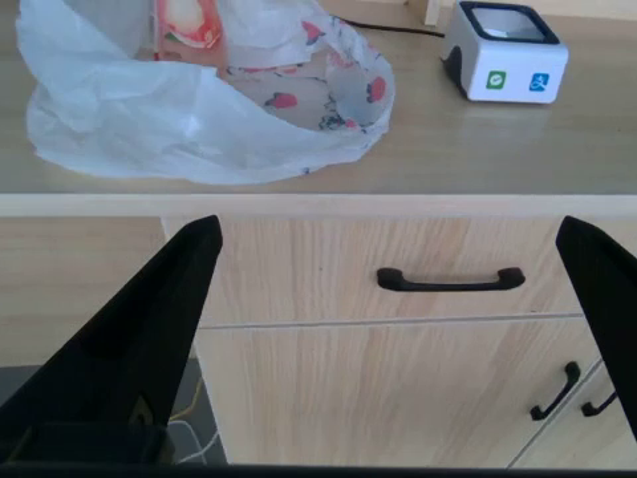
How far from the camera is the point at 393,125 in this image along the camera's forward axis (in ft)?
1.21

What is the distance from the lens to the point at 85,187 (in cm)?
29.2

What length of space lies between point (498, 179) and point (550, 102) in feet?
0.55

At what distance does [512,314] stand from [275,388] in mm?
255

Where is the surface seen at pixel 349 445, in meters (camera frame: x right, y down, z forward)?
(0.044, 0.278, 0.578)

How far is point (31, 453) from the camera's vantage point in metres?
0.07

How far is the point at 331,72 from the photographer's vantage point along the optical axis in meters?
0.42

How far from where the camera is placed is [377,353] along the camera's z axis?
1.403ft

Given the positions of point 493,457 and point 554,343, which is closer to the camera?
point 554,343

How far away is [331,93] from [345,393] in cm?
31.6

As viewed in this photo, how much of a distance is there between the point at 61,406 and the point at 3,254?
1030mm

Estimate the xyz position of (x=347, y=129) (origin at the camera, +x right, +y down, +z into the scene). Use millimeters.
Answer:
(22, -78, 313)

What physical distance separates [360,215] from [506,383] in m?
0.33

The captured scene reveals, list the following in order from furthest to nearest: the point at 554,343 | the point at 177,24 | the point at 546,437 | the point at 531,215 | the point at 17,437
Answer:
the point at 546,437 > the point at 554,343 > the point at 177,24 > the point at 531,215 > the point at 17,437

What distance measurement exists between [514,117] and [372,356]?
0.883 ft

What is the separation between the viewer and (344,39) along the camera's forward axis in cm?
40.1

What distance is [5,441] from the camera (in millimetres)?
67

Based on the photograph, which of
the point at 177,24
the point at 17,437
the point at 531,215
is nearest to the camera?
the point at 17,437

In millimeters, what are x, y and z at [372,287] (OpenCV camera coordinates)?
(46, 40, 357)

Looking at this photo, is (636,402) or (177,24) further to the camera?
(177,24)

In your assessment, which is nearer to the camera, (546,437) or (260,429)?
(260,429)

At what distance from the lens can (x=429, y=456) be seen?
0.62 metres

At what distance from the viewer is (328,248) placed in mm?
326
